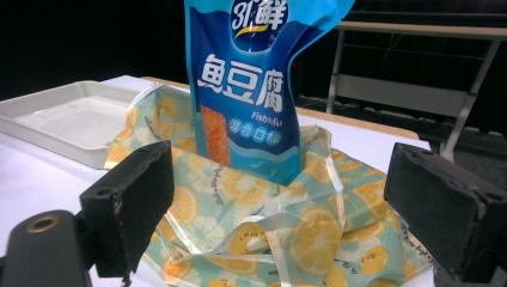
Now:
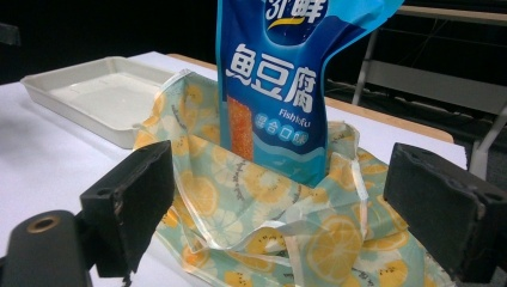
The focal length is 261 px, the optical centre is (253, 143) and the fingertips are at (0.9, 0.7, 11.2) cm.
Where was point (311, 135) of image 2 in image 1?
[284, 134]
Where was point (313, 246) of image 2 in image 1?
[295, 239]
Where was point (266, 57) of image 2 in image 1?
[235, 64]
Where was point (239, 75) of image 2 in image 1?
[211, 84]
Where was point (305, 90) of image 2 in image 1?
[274, 91]
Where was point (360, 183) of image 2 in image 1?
[335, 177]
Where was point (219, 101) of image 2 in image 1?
[193, 112]
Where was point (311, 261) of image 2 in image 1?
[294, 254]
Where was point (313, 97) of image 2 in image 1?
[282, 96]
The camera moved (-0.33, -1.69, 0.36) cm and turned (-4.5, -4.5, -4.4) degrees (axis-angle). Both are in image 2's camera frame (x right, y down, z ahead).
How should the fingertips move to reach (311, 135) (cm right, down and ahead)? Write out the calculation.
Same point in image 1: (284, 134)
Lens distortion: small
With the camera's turn undone = (284, 134) rotated by (4.5, 4.5, 4.4) degrees = (307, 116)
Disparity in y = 116 - 135 = -19 px
Pixels from centre = 116 - 143 = -27 px
Depth = (focal length * move down - pixels from centre * move ahead) / disparity = (261 * (-1.69) - (-27) * 0.36) / (-19) = (-441.09 - (-9.72)) / (-19) = -431.37 / (-19) = 22.7 cm
Right of the camera = (x - centre x) * depth / focal length = (311 - 253) * 22.7 / 261 = 5.0 cm
Down from the camera = (y - centre y) * depth / focal length = (135 - 143) * 22.7 / 261 = -0.7 cm
Offset = (right, down, depth) - fingertips = (5.0, -0.7, 22.7) - (0.9, 0.7, 11.2) = (4.1, -1.4, 11.5) cm
Would the fingertips close on that exact spot? no
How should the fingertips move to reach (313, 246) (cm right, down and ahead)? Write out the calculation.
Same point in image 1: (295, 239)
Lens distortion: small
With the camera's turn undone = (295, 239) rotated by (4.5, 4.5, 4.4) degrees = (308, 221)
Disparity in y = 221 - 246 = -25 px
Pixels from centre = 221 - 143 = 78 px
Depth = (focal length * move down - pixels from centre * move ahead) / disparity = (261 * (-1.69) - 78 * 0.36) / (-25) = (-441.09 - 28.08) / (-25) = -469.17 / (-25) = 18.8 cm
Right of the camera = (x - centre x) * depth / focal length = (313 - 253) * 18.8 / 261 = 4.3 cm
Down from the camera = (y - centre y) * depth / focal length = (246 - 143) * 18.8 / 261 = 7.4 cm
Offset = (right, down, depth) - fingertips = (4.3, 7.4, 18.8) - (0.9, 0.7, 11.2) = (3.4, 6.7, 7.6) cm
Would the fingertips close on that exact spot? no
